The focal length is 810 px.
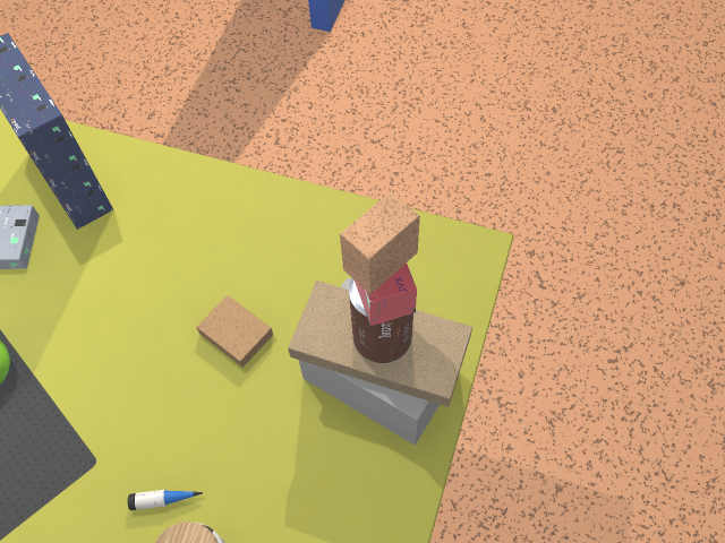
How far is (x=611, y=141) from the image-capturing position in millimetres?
2147

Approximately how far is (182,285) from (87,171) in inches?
7.62

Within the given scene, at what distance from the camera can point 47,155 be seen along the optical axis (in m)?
1.00

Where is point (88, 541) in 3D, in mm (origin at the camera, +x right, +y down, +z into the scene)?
(-315, 311, 936)

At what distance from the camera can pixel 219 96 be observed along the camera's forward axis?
7.406 ft

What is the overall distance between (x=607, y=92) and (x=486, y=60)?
34.5cm

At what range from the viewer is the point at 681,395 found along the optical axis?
180.9 centimetres

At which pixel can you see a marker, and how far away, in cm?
(156, 498), 93.8 cm

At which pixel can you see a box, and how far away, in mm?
(380,242), 693 mm

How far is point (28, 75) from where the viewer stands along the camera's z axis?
100.0cm

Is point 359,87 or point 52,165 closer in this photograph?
point 52,165

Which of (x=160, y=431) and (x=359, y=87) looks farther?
(x=359, y=87)

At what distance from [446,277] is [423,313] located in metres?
0.17

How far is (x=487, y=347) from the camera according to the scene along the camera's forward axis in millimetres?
1876

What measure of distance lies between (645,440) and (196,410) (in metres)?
1.13

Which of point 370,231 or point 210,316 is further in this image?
point 210,316

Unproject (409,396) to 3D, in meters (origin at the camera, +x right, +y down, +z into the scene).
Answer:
(0.053, 0.140, 0.907)

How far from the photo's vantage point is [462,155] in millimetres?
2139

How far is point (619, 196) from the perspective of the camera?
6.776ft
